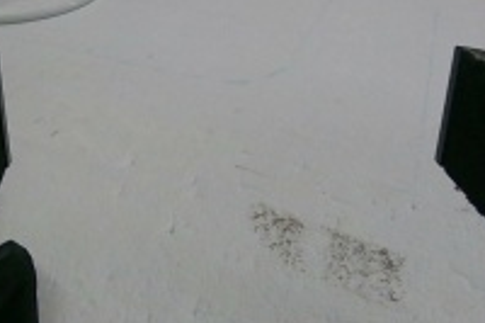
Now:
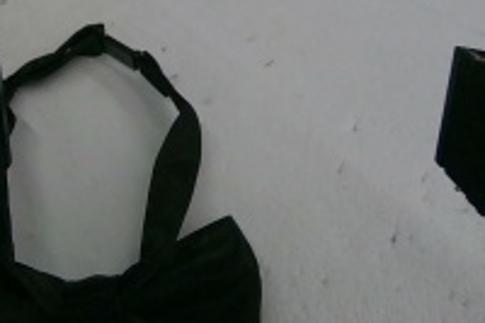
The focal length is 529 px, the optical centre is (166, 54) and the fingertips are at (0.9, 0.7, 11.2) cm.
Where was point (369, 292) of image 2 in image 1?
[153, 273]
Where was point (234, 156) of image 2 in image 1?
[20, 204]
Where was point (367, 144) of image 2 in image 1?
[144, 170]
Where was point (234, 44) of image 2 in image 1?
[22, 127]
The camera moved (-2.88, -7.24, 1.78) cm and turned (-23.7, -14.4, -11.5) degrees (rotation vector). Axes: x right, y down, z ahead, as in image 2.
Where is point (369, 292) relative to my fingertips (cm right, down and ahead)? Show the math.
In image 1: (153, 273)
Lens distortion: small
Without the rotation = (153, 273) rotated by (23.7, 14.4, 11.5) degrees = (265, 51)
Shift in y = 51 - 292 = -241 px
Pixels from centre = 51 - 54 = -3 px
Depth = (focal length · move down - pixels from centre · move ahead) / shift = (529 · (-7.24) - (-3) · 1.78) / (-241) = (-3829.96 - (-5.34)) / (-241) = -3824.62 / (-241) = 15.9 cm
Right of the camera = (x - centre x) · depth / focal length = (369 - 166) · 15.9 / 529 = 6.1 cm
Down from the camera = (y - centre y) · depth / focal length = (292 - 54) · 15.9 / 529 = 7.2 cm
From the fingertips = (right, down, depth) - fingertips = (6.1, 7.2, 15.9) - (0.9, 0.7, 11.2) = (5.2, 6.5, 4.7) cm
Between the fingers? no
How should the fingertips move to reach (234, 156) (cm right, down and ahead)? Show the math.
In image 1: (20, 204)
Lens distortion: small
Without the rotation = (20, 204) rotated by (23.7, 14.4, 11.5) degrees = (155, -37)
Shift in y = -37 - 156 = -193 px
Pixels from centre = -37 - 54 = -91 px
Depth = (focal length · move down - pixels from centre · move ahead) / shift = (529 · (-7.24) - (-91) · 1.78) / (-193) = (-3829.96 - (-161.98)) / (-193) = -3667.98 / (-193) = 19.0 cm
Right of the camera = (x - centre x) · depth / focal length = (234 - 166) · 19.0 / 529 = 2.4 cm
Down from the camera = (y - centre y) · depth / focal length = (156 - 54) · 19.0 / 529 = 3.7 cm
From the fingertips = (right, down, depth) - fingertips = (2.4, 3.7, 19.0) - (0.9, 0.7, 11.2) = (1.5, 3.0, 7.8) cm
Between the fingers? no
